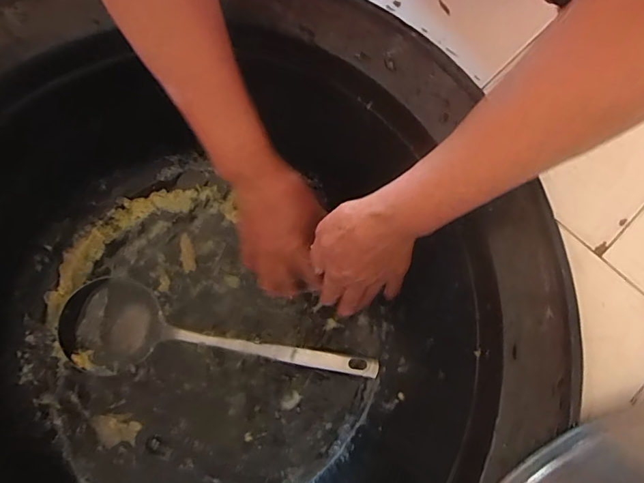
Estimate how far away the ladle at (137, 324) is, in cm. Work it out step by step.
Endpoints: (70, 359), (376, 361)
Actual span ≈ 33.3 cm
Apparent span = √((376 - 70)² + (361 - 359)²) = 306 px
Focal length ≈ 430 px
Depth = focal length × actual span / apparent span = 430 × 33.3 / 306 = 46.8 cm
